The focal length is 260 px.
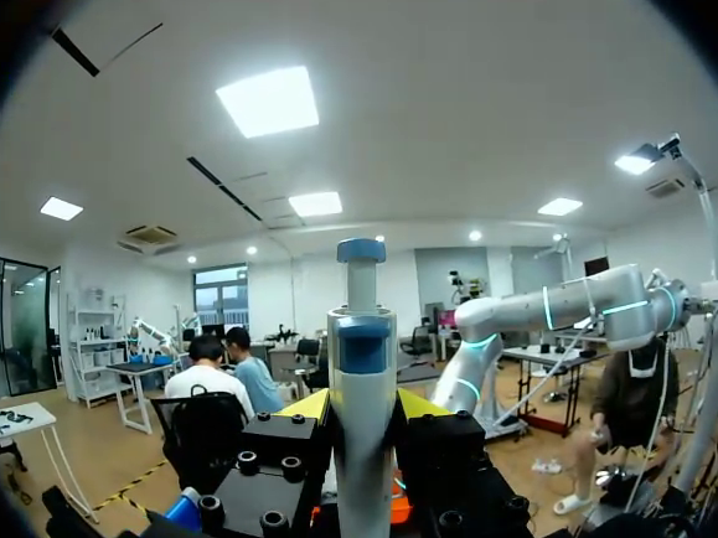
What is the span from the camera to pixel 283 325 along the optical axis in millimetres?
5101

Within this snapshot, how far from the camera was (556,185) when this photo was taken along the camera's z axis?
103.04 inches

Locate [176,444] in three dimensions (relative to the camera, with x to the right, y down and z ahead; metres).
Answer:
(-0.889, 0.815, 0.821)

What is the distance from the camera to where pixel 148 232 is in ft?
9.879

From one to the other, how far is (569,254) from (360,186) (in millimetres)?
3807

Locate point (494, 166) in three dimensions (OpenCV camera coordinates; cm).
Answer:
(144.1, -113.5, 242.5)

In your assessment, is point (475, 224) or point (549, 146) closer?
point (549, 146)

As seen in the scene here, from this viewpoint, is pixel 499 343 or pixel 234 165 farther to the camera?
pixel 234 165

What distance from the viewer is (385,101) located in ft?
5.221

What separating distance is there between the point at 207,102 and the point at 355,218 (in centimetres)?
284.6

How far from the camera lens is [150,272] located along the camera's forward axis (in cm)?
416.8

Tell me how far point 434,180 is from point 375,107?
4.561 ft

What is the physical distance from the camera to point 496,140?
1.968 m

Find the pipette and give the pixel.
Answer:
(362,341)

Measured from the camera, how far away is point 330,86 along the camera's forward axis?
55.52 inches

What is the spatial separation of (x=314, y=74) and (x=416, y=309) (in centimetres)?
469.8

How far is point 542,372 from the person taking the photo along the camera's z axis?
3.315 meters

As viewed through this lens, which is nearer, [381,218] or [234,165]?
[234,165]
